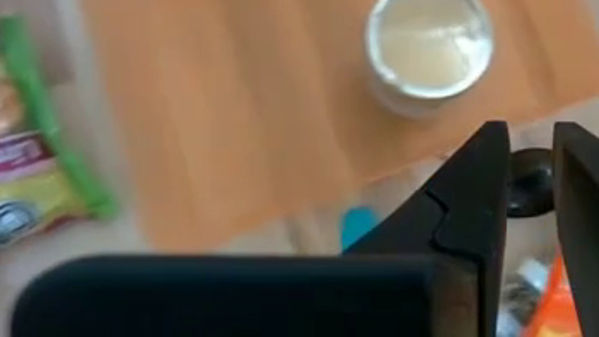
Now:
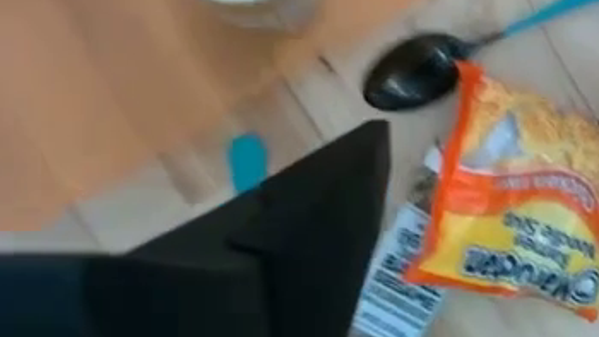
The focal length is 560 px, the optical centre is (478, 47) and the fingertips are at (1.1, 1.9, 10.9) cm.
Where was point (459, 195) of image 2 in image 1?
[557, 314]
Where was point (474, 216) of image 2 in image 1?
out of view
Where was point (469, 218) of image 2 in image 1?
out of view
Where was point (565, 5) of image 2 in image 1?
out of view
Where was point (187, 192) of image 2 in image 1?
[298, 248]
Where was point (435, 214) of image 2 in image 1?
[532, 327]
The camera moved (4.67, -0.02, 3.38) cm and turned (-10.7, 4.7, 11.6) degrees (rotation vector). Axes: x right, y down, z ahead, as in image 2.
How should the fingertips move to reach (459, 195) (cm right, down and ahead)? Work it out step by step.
Same point in image 1: (557, 314)
Lens distortion: small
With the camera's turn undone = (557, 314) rotated by (10.7, -4.7, -11.6) degrees = (545, 179)
Shift in x = 545 − 459 = 86 px
Pixels from centre = 545 − 478 = 67 px
Depth = (focal length × move right − pixels from centre × move ahead) ÷ shift = (560 × 4.67 − 67 × 3.38) ÷ 86 = (2615.2 − 226.46) ÷ 86 = 2388.74 ÷ 86 = 27.8 cm
Right of the camera = (x − centre x) × depth ÷ focal length = (459 − 478) × 27.8 ÷ 560 = -0.9 cm
Down from the camera = (y − centre y) × depth ÷ focal length = (195 − 47) × 27.8 ÷ 560 = 7.3 cm
From the fingertips = (right, down, depth) − fingertips = (-0.9, 7.3, 27.8) − (1.1, 1.9, 10.9) = (-2.0, 5.4, 16.9) cm
Between the fingers? no
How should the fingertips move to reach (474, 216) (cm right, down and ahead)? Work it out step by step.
Same point in image 1: out of view, so can't triangulate
Estimated depth ≈ 27.4 cm
Right of the camera = (x − centre x) × depth ÷ focal length = (474 − 478) × 27.4 ÷ 560 = -0.2 cm
Down from the camera = (y − centre y) × depth ÷ focal length = (216 − 47) × 27.4 ÷ 560 = 8.3 cm
From the fingertips = (right, down, depth) − fingertips = (-0.2, 8.3, 27.4) − (1.1, 1.9, 10.9) = (-1.3, 6.4, 16.5) cm
Between the fingers? no
